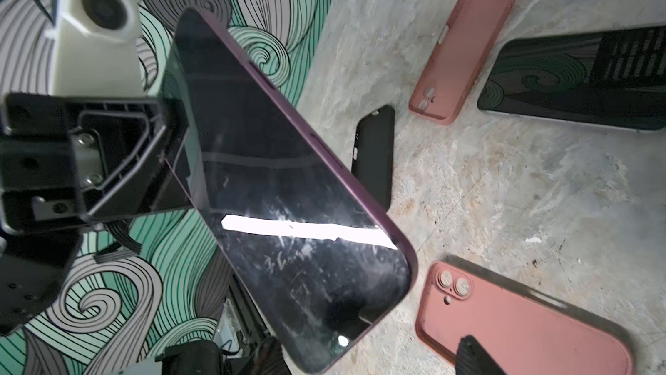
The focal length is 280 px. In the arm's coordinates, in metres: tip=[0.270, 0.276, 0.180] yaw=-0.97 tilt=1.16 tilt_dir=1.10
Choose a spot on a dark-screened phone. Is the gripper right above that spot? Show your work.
Dark-screened phone: at (285, 213)
Spot straight below the gripper: (545, 346)
Error right in the picture ≈ -0.013 m
Error up in the picture ≈ 0.043 m
Picture right, in the arm's axes = (cos(yaw), sin(yaw)) = (cos(-0.97), sin(-0.97)) = (0.565, -0.825)
Picture up, in the arm's axes = (-sin(yaw), cos(yaw)) = (0.825, 0.565)
Move = error right * picture right + error up * picture up = -0.013 * (0.565, -0.825) + 0.043 * (0.825, 0.565) = (0.028, 0.035) m
Target = tip + move = (0.270, 0.276) + (0.028, 0.035) = (0.298, 0.311) m
Length of the move = sqrt(0.028^2 + 0.035^2) = 0.045 m
Lined up (within 0.02 m)? 0.045 >= 0.02, so no
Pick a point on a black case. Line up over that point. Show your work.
Black case: at (374, 152)
Spot straight below the gripper: (545, 346)
Error right in the picture ≈ -0.158 m
Error up in the picture ≈ 0.228 m
Picture right, in the arm's axes = (cos(yaw), sin(yaw)) = (cos(-0.97), sin(-0.97)) = (0.565, -0.825)
Picture up, in the arm's axes = (-sin(yaw), cos(yaw)) = (0.825, 0.565)
Move = error right * picture right + error up * picture up = -0.158 * (0.565, -0.825) + 0.228 * (0.825, 0.565) = (0.099, 0.259) m
Target = tip + move = (0.270, 0.276) + (0.099, 0.259) = (0.369, 0.535) m
Length of the move = sqrt(0.099^2 + 0.259^2) = 0.277 m
Lined up already (within 0.02 m)? 0.277 >= 0.02, so no
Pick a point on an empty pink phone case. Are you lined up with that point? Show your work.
Empty pink phone case: at (462, 53)
Spot straight below the gripper: (545, 346)
Error right in the picture ≈ -0.009 m
Error up in the picture ≈ 0.280 m
Picture right, in the arm's axes = (cos(yaw), sin(yaw)) = (cos(-0.97), sin(-0.97)) = (0.565, -0.825)
Picture up, in the arm's axes = (-sin(yaw), cos(yaw)) = (0.825, 0.565)
Move = error right * picture right + error up * picture up = -0.009 * (0.565, -0.825) + 0.280 * (0.825, 0.565) = (0.226, 0.166) m
Target = tip + move = (0.270, 0.276) + (0.226, 0.166) = (0.496, 0.442) m
Length of the move = sqrt(0.226^2 + 0.166^2) = 0.280 m
Lined up (within 0.02 m)? 0.280 >= 0.02, so no
